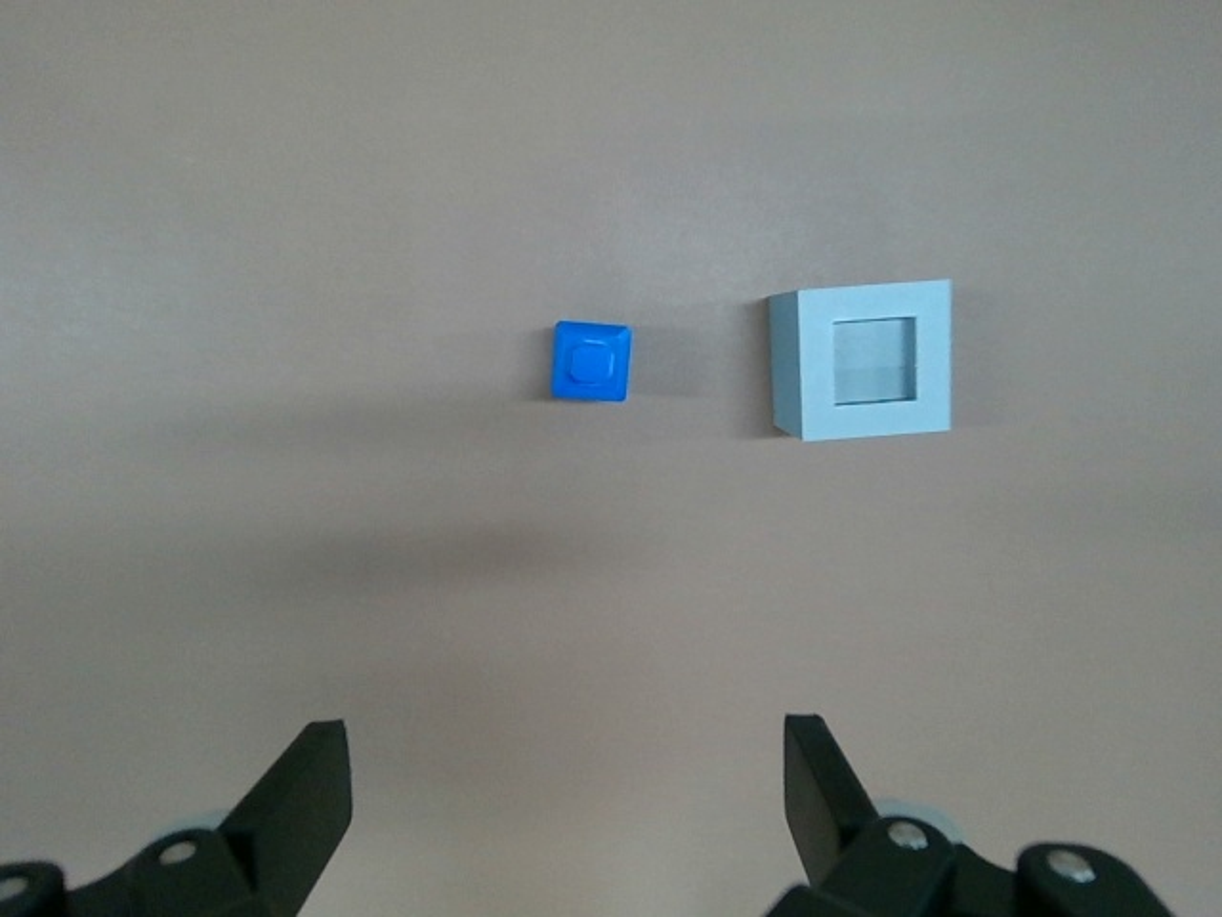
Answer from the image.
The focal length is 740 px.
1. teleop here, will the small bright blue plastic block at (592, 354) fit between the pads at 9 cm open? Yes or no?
yes
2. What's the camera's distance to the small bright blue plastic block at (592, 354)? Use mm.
It's 436 mm away.
